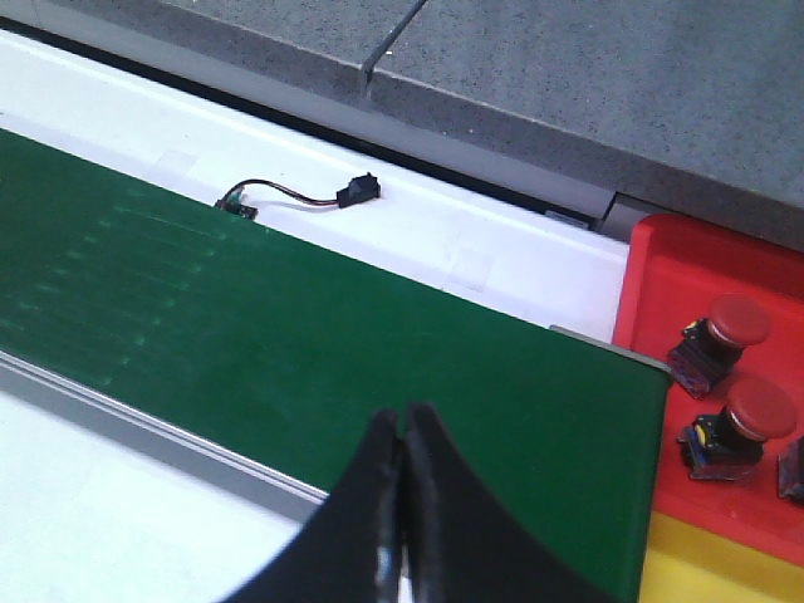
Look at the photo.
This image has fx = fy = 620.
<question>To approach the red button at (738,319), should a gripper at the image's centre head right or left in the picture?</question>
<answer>right</answer>
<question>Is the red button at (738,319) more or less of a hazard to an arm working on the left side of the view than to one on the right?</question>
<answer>less</answer>
